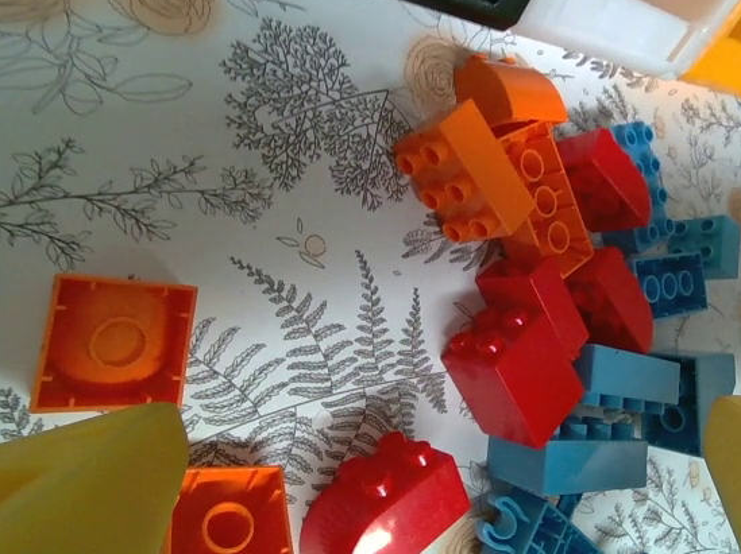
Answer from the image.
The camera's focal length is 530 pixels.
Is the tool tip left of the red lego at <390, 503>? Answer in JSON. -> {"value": false}
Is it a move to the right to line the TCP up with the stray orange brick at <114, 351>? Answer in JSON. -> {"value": false}
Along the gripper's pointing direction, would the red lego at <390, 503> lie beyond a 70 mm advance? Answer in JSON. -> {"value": false}
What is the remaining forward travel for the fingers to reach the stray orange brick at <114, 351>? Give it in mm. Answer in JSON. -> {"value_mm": 33}
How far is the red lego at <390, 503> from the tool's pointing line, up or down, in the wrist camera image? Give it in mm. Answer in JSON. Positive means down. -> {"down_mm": 65}
